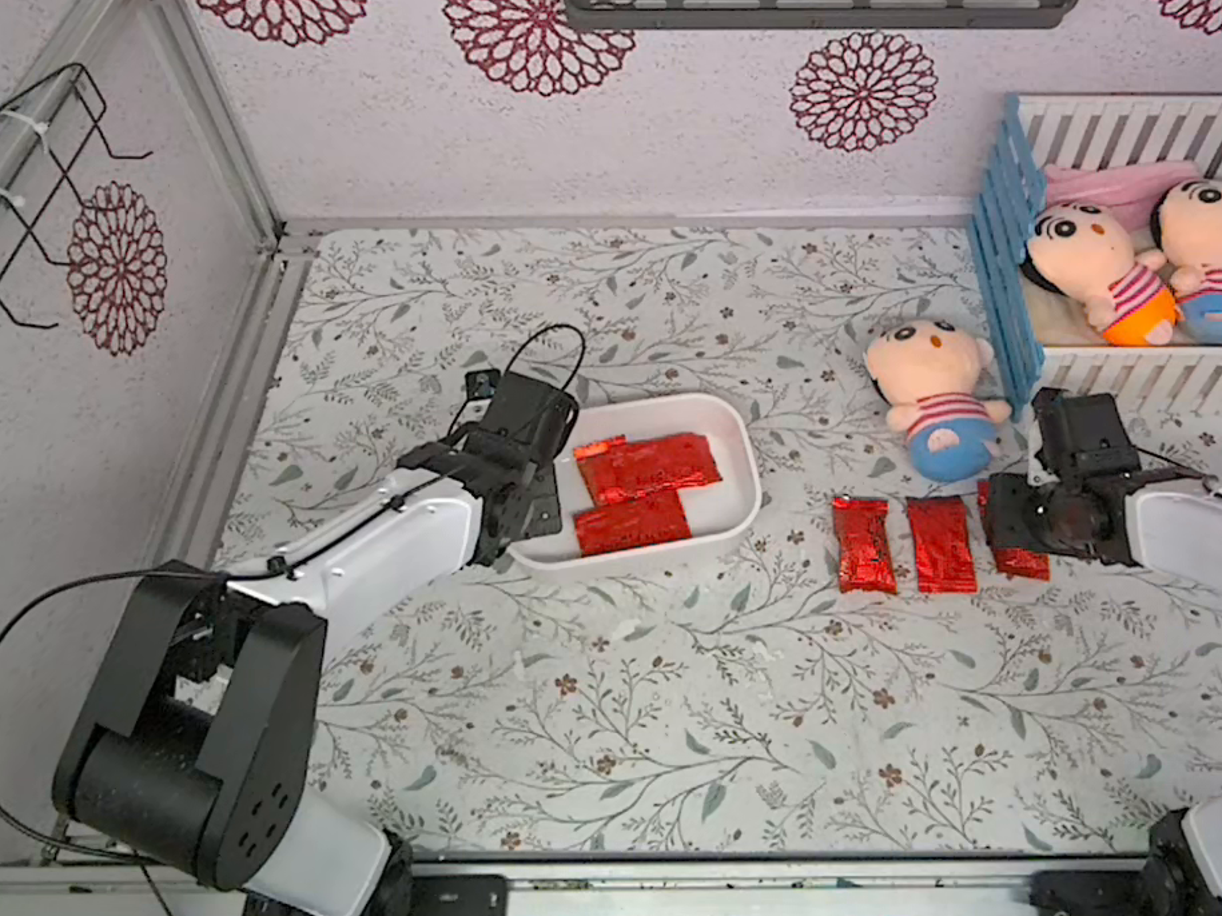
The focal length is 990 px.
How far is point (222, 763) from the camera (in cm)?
44.2
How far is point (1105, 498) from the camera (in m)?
0.709
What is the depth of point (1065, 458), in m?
0.793
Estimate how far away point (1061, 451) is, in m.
0.795
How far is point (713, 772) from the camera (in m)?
0.834
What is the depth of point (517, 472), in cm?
68.6
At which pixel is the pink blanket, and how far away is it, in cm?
(1130, 194), 111.7 cm
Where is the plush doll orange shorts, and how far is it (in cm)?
(1087, 255), 103.0 cm
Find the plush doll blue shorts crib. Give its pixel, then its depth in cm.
(1214, 234), 102.0 cm
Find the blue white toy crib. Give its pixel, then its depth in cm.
(1139, 254), 105.3 cm
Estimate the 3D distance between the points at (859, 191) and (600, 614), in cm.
63.3
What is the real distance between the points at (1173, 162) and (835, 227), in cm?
39.0
